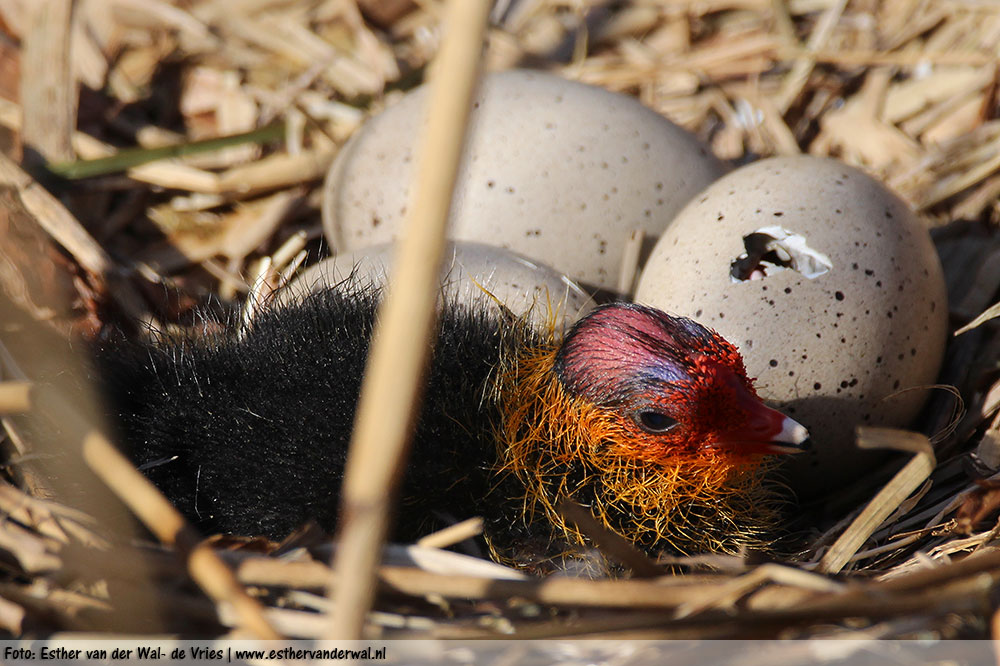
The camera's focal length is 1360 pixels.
Camera distance of the cracked egg seen at (813, 300)? Use a full sentence. In camera coordinates, the cracked egg seen at (813, 300) has a depth of 165 millimetres.
Depth ordering question: the spot at (213, 59) in front of the spot at (576, 263) relative to the camera? No.
How far away does the spot at (702, 166) sit from the point where this was shot? Use a full sentence. Looking through the camera, the spot at (702, 166) is about 191 millimetres away.
Checking: how far is the spot at (535, 104) from my camera right now? Use a full sentence. Relative to the camera, the spot at (535, 104) sits at a depth of 188 millimetres.
For the log: distance between the spot at (535, 104) and the cracked egg seen at (813, 300)? Use a full sentence. The distance from the spot at (535, 104) to the cracked egg seen at (813, 300) is 49 millimetres.
Please determine how far apart the spot at (702, 166) and the spot at (213, 59) are. Use a full sentence. The actual distance between the spot at (702, 166) and the spot at (213, 59) is close to 98 millimetres.
